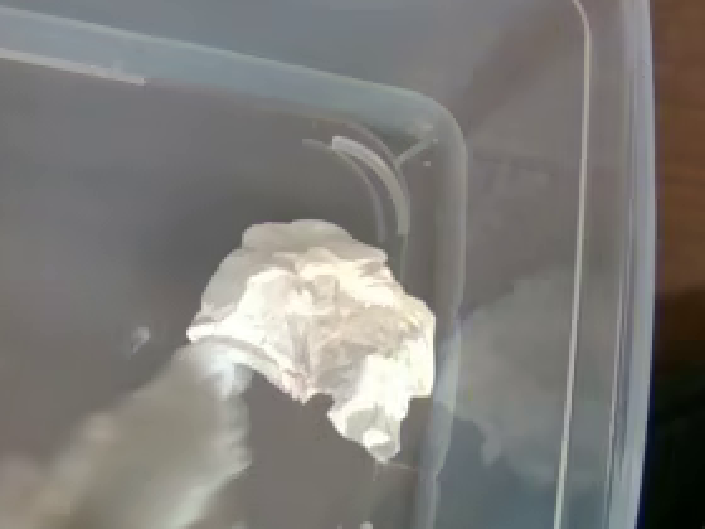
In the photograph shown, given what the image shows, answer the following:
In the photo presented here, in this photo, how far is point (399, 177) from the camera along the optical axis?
0.276m

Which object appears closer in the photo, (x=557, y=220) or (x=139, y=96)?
(x=557, y=220)

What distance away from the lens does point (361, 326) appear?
0.752ft

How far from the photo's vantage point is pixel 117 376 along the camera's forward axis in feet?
0.788

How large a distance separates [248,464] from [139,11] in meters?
0.140

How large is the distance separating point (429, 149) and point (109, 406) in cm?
13.2

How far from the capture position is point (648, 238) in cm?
17.4

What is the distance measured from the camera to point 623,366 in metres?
0.166

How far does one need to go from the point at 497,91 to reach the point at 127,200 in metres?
0.116

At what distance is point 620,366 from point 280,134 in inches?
5.67

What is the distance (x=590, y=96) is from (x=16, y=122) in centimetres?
17.3

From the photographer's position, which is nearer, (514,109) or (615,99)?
(615,99)

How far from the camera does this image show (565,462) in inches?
6.58

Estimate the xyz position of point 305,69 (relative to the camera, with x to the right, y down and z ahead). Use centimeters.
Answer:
(-1.6, -6.2, 26.3)

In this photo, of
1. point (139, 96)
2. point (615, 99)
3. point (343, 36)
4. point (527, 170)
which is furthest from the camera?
point (139, 96)

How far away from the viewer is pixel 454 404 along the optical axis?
24.9 cm

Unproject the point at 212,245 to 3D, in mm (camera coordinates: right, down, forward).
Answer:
(-45, -6, 257)

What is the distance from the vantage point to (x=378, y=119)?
27.6 centimetres

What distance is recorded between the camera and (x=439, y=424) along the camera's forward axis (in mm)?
251

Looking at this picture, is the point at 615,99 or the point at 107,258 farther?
the point at 107,258

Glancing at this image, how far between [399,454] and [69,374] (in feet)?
0.337

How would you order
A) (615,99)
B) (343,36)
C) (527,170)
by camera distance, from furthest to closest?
(343,36)
(527,170)
(615,99)

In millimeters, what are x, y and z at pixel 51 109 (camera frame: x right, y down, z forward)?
(-98, -51, 257)
